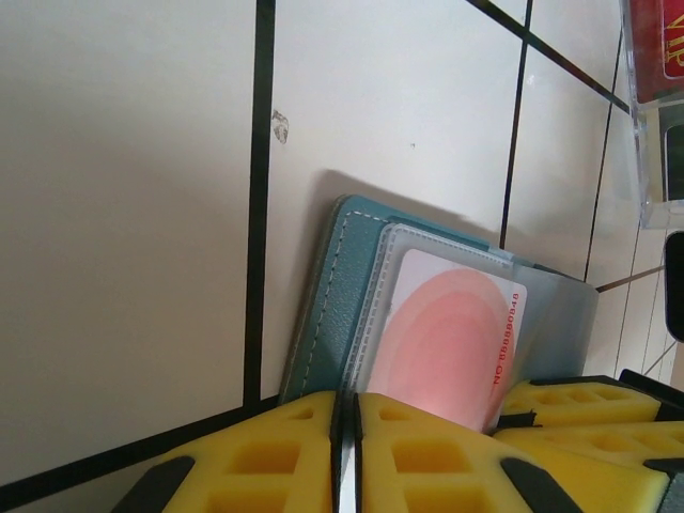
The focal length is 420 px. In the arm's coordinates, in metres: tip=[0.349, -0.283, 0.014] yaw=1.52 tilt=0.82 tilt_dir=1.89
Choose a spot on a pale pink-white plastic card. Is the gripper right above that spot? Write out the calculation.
Pale pink-white plastic card: at (444, 342)
Where the gripper would land: (324, 401)
Gap right in the image: about 0.032 m
Gap up in the image: about 0.010 m
Image right, in the arm's axes = (cos(yaw), sin(yaw)) = (cos(1.52), sin(1.52)) = (0.051, 0.999)
Image up, in the arm's axes = (-sin(yaw), cos(yaw)) = (-0.999, 0.051)
Move = gap right * image right + gap up * image up = 0.032 * (0.051, 0.999) + 0.010 * (-0.999, 0.051) = (-0.008, 0.032) m
Goal = tip + move = (0.349, -0.283) + (-0.008, 0.032) = (0.341, -0.251) m
Distance to move = sqrt((-0.008)^2 + 0.032^2) = 0.033 m
Lined up (within 0.02 m)? 0.033 >= 0.02, so no
